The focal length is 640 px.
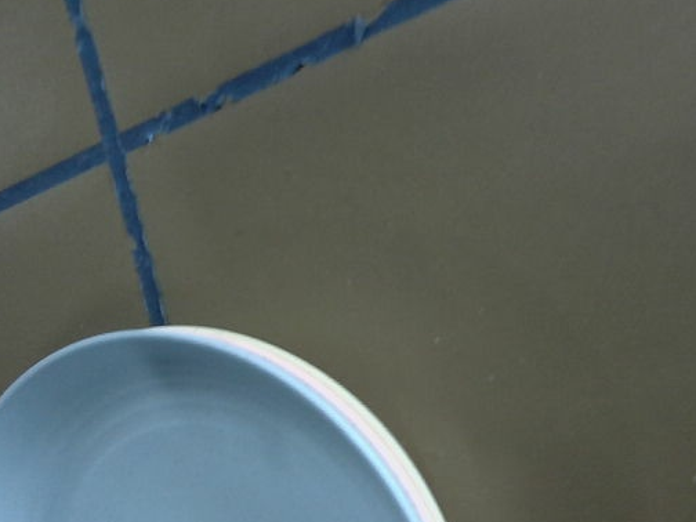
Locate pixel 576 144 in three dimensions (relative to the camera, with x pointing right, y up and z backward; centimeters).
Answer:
(7.9, 4.0, -22.0)

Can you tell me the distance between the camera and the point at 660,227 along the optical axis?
0.688 feet

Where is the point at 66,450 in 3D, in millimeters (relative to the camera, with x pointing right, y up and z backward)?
(-124, -84, -281)

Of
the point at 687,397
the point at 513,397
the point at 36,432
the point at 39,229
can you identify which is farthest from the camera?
the point at 39,229

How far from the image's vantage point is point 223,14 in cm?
27.6

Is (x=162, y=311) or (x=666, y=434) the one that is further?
(x=162, y=311)

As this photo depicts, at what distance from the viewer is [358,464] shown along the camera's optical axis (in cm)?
23.4

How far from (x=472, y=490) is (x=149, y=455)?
0.452 ft

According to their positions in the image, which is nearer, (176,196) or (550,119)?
(550,119)

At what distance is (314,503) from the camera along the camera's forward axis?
9.57 inches

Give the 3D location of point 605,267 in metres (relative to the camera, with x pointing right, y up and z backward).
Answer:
(0.088, -0.002, -0.216)

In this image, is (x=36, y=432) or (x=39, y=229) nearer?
(x=36, y=432)

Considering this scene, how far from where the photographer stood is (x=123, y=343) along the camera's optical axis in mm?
250

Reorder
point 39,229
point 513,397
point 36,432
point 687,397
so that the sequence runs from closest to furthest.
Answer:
1. point 687,397
2. point 513,397
3. point 36,432
4. point 39,229

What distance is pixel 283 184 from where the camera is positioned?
0.865 feet

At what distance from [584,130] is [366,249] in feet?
0.29

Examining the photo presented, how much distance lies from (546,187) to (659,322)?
60mm

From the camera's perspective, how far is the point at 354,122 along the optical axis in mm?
252

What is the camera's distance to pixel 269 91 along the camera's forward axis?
267 mm

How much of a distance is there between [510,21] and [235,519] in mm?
219

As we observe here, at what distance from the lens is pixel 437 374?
9.30 inches

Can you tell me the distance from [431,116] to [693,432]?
0.14 m

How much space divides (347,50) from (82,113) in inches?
5.36
